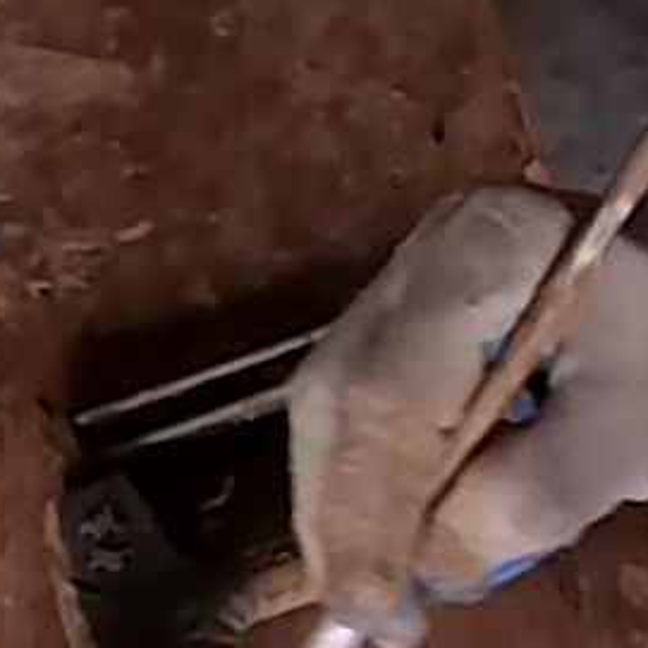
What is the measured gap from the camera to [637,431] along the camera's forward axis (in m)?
0.331

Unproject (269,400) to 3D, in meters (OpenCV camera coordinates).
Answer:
(-0.027, 0.037, 0.698)

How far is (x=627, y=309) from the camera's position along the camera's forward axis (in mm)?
340

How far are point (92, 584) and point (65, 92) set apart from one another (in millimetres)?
334

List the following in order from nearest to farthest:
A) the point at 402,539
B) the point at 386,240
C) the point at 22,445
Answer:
the point at 402,539
the point at 22,445
the point at 386,240

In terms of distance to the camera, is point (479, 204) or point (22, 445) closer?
point (479, 204)

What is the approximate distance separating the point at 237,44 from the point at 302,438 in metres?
0.525

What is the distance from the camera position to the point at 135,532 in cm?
63.3

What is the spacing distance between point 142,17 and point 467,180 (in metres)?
0.225

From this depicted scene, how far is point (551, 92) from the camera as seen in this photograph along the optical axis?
1894 millimetres

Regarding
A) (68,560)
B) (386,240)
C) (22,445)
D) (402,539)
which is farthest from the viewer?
(386,240)

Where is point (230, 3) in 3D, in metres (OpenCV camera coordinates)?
(-0.058, -0.200, 0.885)

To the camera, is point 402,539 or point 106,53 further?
point 106,53

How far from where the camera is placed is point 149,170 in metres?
0.805

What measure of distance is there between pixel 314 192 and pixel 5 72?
202mm

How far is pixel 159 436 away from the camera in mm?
682

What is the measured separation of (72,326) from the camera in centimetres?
74.2

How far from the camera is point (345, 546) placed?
337mm

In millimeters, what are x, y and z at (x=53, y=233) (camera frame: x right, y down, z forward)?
(-148, -50, 778)

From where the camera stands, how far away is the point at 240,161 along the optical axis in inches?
32.04

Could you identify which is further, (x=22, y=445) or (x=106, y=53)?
(x=106, y=53)

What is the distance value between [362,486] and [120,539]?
1.033ft

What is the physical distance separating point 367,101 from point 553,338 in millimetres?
513
